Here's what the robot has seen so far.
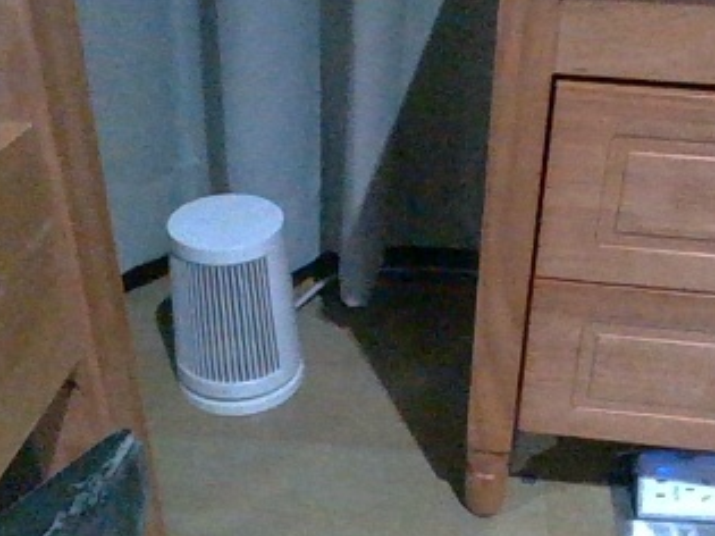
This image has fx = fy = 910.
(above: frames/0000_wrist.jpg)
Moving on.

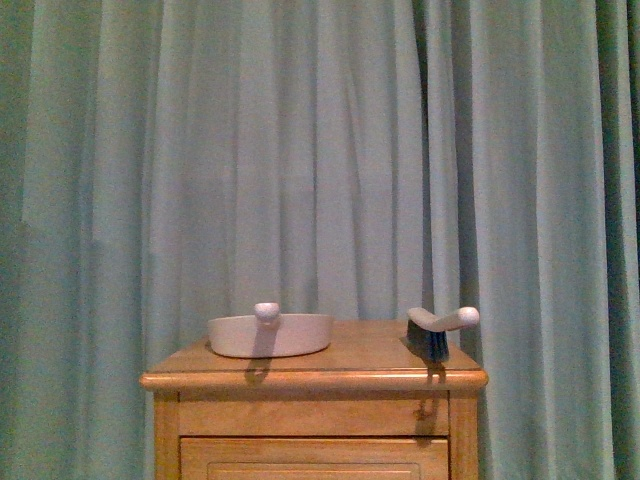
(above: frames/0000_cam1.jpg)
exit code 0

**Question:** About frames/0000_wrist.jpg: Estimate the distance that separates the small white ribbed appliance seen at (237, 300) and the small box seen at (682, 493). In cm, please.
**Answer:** 44.1 cm

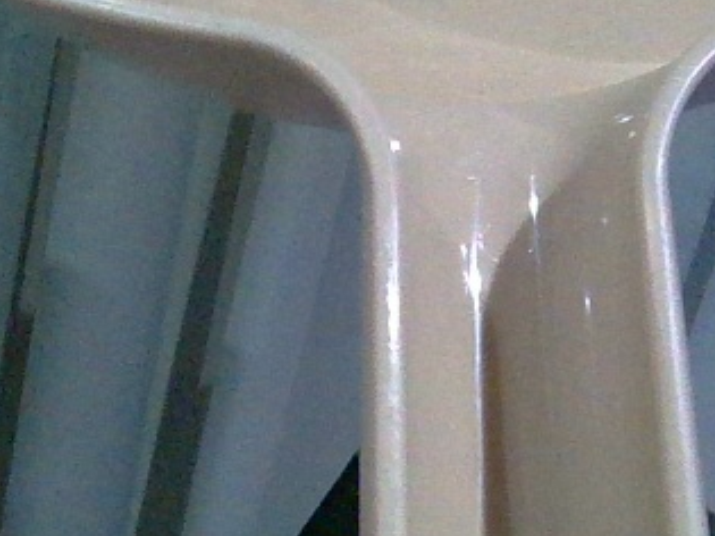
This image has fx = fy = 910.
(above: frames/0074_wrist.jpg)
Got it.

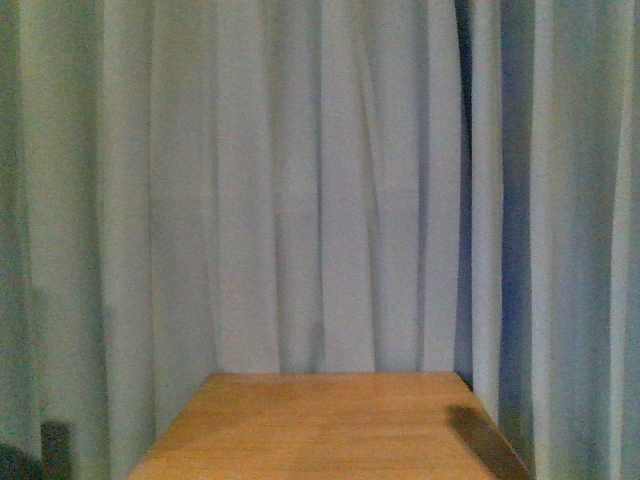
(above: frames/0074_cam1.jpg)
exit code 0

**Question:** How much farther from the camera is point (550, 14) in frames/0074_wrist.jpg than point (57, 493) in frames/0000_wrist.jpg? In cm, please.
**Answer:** 7.2 cm

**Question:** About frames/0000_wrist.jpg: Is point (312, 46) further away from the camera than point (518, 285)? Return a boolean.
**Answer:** True

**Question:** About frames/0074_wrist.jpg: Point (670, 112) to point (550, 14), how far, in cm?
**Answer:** 8.5 cm

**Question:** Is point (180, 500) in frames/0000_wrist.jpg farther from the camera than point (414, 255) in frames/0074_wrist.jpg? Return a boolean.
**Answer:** True

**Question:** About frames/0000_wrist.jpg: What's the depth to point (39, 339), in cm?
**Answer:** 53.8 cm

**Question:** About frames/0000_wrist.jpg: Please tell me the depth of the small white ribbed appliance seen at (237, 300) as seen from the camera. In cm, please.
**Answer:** 87.2 cm

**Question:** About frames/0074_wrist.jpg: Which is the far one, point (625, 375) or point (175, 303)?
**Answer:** Point (175, 303)

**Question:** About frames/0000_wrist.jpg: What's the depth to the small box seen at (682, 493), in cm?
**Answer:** 76.6 cm

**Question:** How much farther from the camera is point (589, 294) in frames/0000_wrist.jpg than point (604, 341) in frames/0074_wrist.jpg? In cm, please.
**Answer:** 55.3 cm

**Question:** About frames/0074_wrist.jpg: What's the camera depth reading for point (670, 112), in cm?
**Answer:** 8.2 cm

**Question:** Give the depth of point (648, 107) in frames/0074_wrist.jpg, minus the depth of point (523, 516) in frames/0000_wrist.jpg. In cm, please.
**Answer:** -71.2 cm

